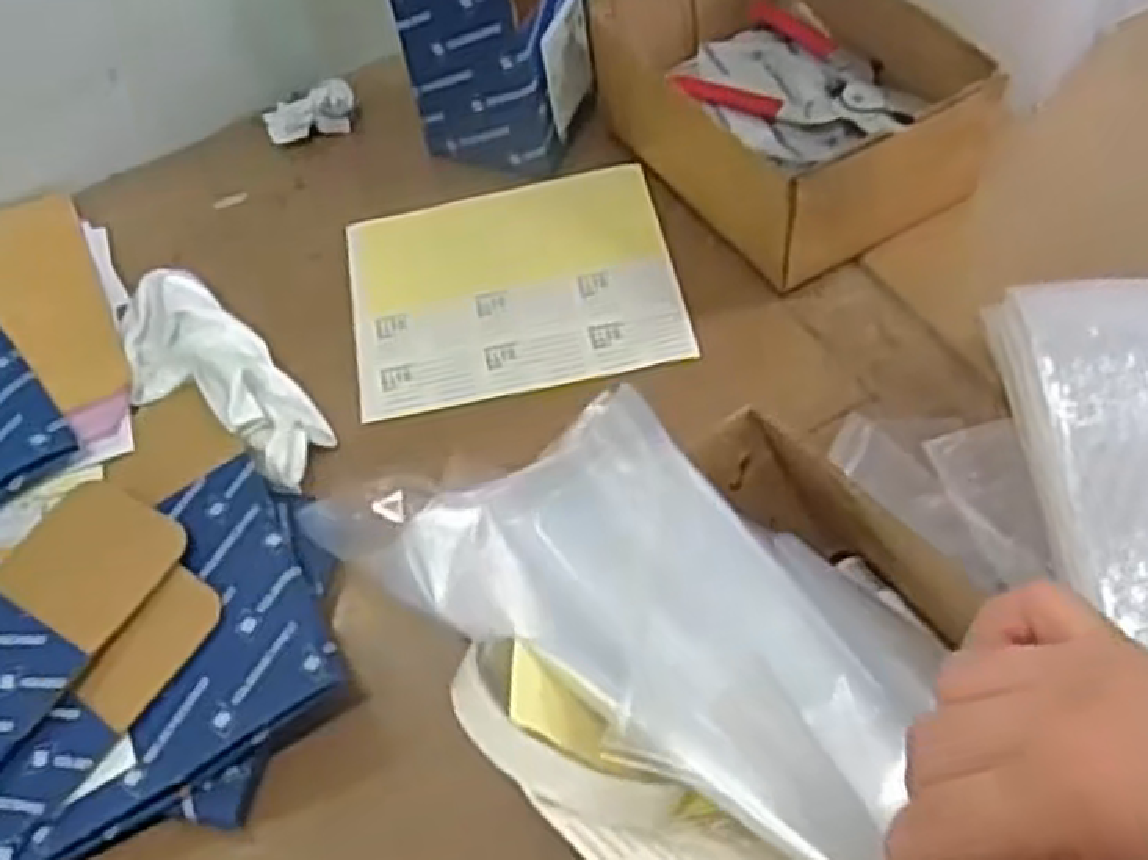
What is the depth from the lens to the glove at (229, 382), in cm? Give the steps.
Edges: (126, 308), (305, 476)
Physical size parallel to the image plane ~ 13.8 cm
Size in the image = sqrt((305 - 126)**2 + (476 - 308)**2) = 245 px
Focal length ~ 1250 px
Depth = focal length * physical size / size in the image = 1250 * 13.8 / 245 = 70.4 cm
